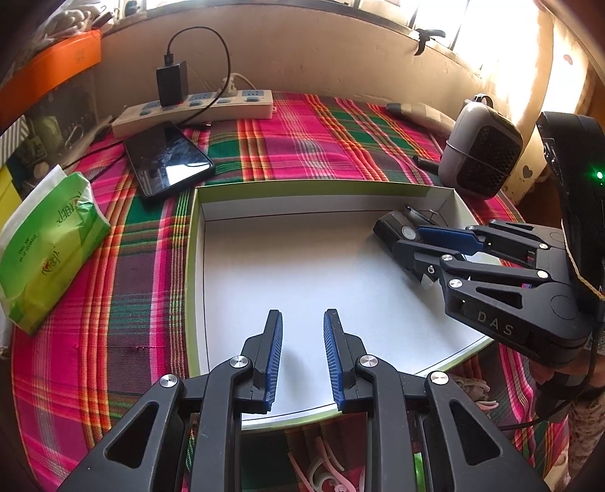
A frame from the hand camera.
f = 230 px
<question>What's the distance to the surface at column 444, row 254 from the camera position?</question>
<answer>The range from the camera to the surface at column 444, row 254 is 12.7 centimetres.</answer>
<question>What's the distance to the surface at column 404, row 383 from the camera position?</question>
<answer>The range from the camera to the surface at column 404, row 383 is 6.8 centimetres.</answer>
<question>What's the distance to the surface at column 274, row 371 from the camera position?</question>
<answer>The range from the camera to the surface at column 274, row 371 is 8.3 centimetres.</answer>
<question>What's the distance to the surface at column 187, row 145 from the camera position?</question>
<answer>The range from the camera to the surface at column 187, row 145 is 21.4 centimetres.</answer>
